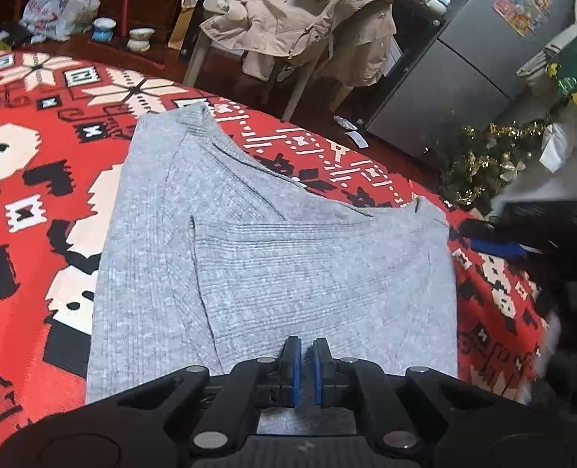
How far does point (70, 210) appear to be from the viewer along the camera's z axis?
163 mm

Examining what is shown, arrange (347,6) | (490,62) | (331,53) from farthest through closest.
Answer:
(490,62)
(331,53)
(347,6)

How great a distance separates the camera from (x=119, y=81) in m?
0.254

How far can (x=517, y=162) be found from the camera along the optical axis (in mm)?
1097

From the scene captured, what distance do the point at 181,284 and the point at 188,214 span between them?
1.65 inches

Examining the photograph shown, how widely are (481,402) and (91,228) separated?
19.8 centimetres

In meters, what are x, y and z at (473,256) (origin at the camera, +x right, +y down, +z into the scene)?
(0.208, 0.021, 0.321)

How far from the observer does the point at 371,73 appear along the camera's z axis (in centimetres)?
96.2

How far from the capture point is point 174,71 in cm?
124.2

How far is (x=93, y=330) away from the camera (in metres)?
0.125

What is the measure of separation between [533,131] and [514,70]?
34.1 centimetres

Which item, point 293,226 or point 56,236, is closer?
point 56,236

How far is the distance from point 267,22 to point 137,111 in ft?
2.221

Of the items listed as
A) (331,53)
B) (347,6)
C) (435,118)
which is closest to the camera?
(347,6)

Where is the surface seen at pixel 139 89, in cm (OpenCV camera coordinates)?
(-14.0, -13.9, 25.9)

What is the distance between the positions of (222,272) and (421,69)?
1.431 metres

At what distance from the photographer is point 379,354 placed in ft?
0.579

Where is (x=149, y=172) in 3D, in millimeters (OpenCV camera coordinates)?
(-83, -38, 179)

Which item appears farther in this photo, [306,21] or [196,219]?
[306,21]

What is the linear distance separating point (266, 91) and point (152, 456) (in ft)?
4.771

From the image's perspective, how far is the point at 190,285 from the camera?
0.511 ft

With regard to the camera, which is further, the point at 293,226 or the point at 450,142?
the point at 450,142

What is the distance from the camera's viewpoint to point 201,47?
78.3 cm
